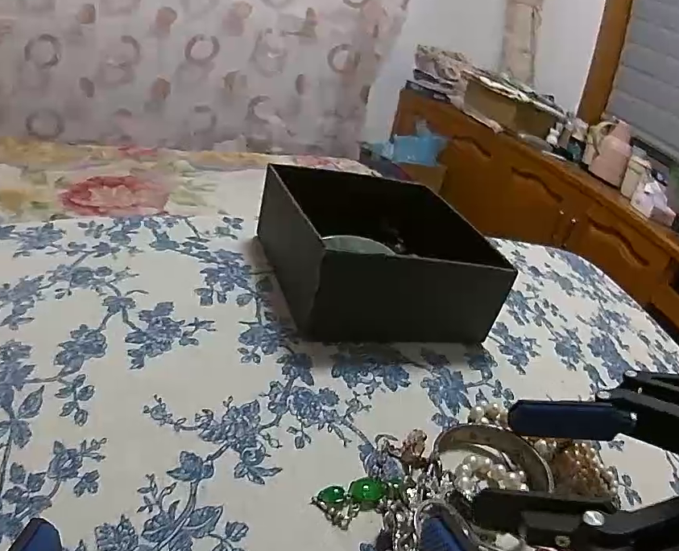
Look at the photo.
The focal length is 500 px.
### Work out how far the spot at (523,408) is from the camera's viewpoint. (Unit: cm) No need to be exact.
Around 22 centimetres.

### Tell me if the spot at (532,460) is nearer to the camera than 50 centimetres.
yes

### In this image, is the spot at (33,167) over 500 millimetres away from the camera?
yes

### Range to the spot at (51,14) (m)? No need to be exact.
Depth: 1.52 metres.

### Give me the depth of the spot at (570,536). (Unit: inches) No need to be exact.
5 inches or so.

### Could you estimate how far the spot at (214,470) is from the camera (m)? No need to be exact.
That's 0.18 metres.

